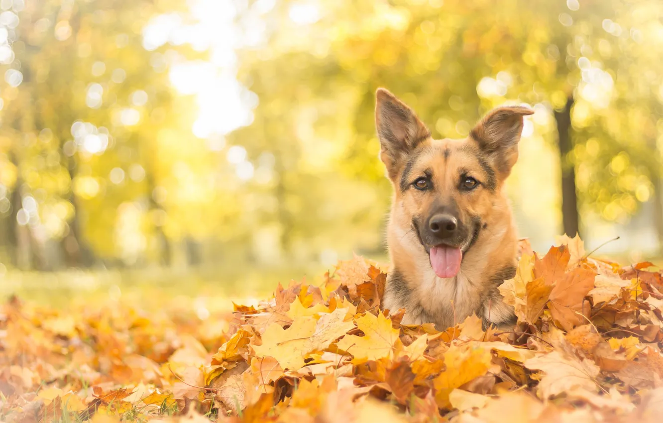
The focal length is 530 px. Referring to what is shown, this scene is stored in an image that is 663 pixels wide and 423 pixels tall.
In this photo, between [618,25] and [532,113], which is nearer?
[532,113]

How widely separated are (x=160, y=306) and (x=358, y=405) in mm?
6081

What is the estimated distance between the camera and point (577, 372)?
233 cm

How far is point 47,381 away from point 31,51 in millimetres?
11621

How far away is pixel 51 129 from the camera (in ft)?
68.9

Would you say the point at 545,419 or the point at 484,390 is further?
the point at 484,390

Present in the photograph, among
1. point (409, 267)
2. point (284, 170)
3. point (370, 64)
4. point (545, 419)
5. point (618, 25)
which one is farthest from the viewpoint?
point (284, 170)

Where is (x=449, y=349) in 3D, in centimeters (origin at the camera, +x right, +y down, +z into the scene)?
(55, 64, 246)

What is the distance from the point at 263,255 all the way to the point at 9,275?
3634 centimetres

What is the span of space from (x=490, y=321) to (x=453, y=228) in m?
0.60

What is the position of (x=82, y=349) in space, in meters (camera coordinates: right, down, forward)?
(-2.31, 1.28, 4.93)

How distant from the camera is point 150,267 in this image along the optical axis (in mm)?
18812

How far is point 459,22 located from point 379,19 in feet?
8.55

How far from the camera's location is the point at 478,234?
3535 mm

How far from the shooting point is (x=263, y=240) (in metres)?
55.2

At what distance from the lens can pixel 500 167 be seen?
395cm

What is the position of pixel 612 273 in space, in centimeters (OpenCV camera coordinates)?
(181, 40, 340)

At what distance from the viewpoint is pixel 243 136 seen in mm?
26078

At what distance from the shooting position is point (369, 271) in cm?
367

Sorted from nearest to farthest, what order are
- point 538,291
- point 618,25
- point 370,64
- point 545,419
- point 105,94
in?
point 545,419 → point 538,291 → point 618,25 → point 370,64 → point 105,94

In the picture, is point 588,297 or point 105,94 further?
point 105,94

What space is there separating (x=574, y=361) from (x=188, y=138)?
85.6 feet

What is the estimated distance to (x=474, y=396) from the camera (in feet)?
7.16
